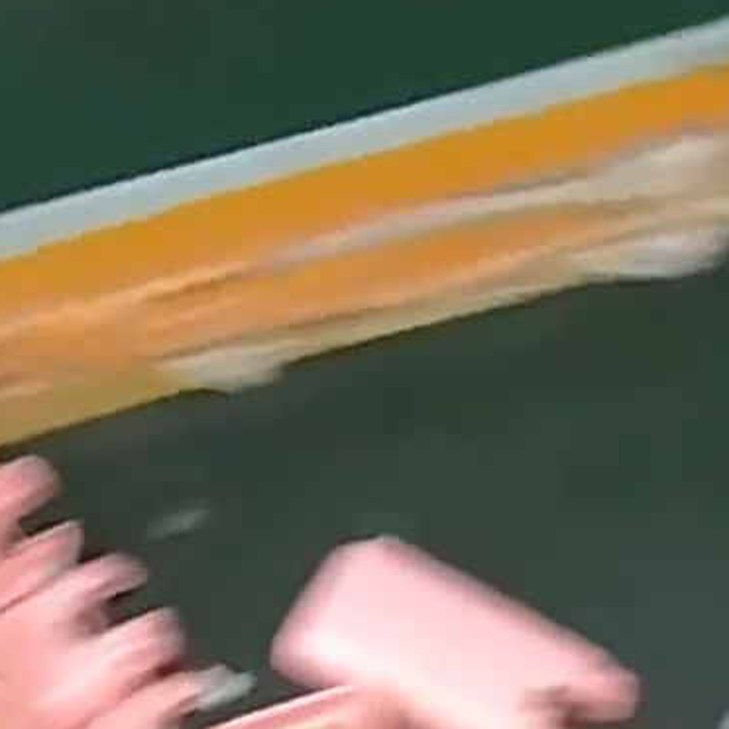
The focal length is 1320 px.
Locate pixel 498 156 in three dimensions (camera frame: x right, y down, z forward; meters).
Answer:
(0.047, -0.072, 0.459)

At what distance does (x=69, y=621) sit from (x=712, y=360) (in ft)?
0.71

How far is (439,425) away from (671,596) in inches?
3.66

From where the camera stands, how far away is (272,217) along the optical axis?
1.484 ft

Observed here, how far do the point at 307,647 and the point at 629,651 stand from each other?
10.0 centimetres

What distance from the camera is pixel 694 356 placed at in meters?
0.43

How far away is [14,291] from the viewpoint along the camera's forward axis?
0.45 m

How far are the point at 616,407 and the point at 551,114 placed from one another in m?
0.11

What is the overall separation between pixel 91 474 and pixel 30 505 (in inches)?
0.81

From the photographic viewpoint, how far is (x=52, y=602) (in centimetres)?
40.6

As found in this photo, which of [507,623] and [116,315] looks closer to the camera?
[507,623]

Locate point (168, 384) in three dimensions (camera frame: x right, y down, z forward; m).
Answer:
(-0.064, 0.007, 0.449)

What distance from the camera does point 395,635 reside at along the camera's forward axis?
38.7 cm

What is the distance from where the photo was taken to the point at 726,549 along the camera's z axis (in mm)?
403

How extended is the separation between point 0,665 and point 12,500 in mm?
58

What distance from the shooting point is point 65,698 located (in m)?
0.39

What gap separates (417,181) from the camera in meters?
0.46

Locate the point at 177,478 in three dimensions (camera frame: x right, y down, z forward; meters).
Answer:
(-0.059, 0.037, 0.439)

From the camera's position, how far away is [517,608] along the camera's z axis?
0.40 metres
